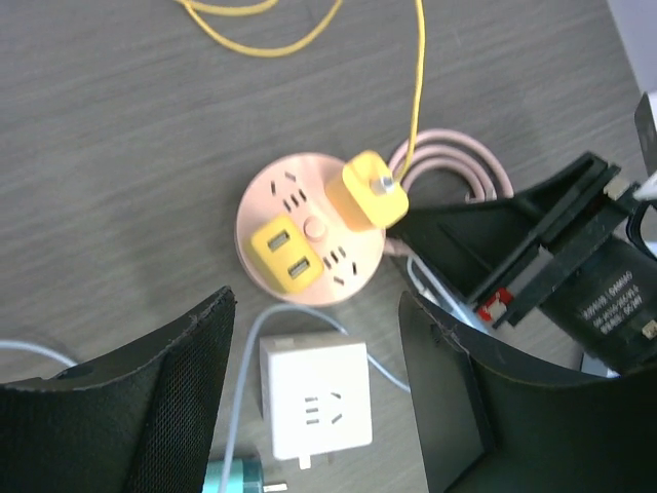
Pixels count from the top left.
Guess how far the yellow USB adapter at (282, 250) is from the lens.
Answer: 8.6 inches from the camera.
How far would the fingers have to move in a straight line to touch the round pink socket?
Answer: Estimated at 4.0 inches.
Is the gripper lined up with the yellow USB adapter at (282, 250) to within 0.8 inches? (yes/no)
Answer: no
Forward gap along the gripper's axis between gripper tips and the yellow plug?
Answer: About 3.5 inches along the axis.
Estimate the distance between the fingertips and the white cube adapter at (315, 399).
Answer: The fingertips are 4.0 inches from the white cube adapter at (315, 399).
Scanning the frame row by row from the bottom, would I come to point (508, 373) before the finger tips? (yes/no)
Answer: Yes.
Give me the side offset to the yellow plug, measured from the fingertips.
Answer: Best guess: 1.1 inches to the right.
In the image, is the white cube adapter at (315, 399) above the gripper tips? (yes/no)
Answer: No.
